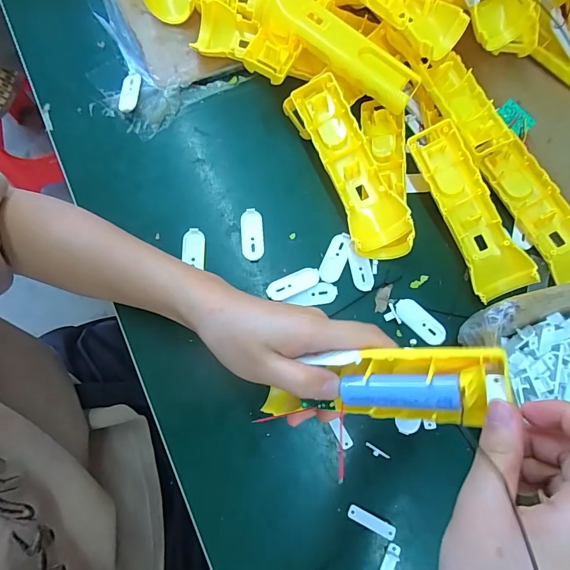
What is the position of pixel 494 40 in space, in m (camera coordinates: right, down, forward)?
(0.200, -0.232, 0.356)

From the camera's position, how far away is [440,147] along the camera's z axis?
33.6 cm

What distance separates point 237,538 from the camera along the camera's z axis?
0.293m

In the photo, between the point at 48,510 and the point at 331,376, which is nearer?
the point at 331,376

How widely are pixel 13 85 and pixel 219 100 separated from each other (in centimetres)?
65.5

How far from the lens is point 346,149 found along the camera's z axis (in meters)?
0.348

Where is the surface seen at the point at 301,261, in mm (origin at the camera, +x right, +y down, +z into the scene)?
(16, -22, 351)

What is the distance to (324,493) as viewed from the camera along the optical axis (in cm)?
29.9

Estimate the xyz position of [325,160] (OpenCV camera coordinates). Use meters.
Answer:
(0.037, -0.112, 0.340)

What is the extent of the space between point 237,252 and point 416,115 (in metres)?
0.232

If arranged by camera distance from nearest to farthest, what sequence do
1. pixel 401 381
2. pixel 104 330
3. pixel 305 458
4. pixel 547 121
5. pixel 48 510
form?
pixel 401 381, pixel 48 510, pixel 305 458, pixel 547 121, pixel 104 330

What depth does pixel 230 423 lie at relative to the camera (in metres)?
0.321

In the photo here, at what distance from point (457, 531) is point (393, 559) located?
0.158 m

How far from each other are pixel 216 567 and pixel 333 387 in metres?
0.184

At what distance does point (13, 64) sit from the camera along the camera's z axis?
72.1cm

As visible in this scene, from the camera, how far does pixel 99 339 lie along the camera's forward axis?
0.463 m

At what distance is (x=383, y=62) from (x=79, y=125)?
307 mm

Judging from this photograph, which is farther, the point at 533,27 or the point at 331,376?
the point at 533,27

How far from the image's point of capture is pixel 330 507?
0.971 ft

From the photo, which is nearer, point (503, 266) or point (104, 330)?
point (503, 266)

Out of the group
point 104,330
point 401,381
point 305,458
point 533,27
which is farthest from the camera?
point 104,330

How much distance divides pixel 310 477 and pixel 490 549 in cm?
17.3

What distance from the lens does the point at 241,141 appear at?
15.35 inches
